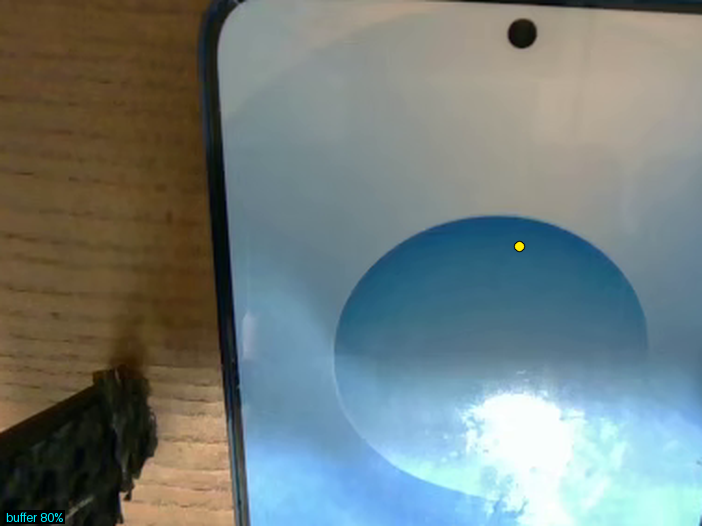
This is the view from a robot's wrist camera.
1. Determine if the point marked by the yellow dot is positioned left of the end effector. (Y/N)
N.
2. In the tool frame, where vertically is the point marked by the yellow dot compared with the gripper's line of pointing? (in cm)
3.3 up
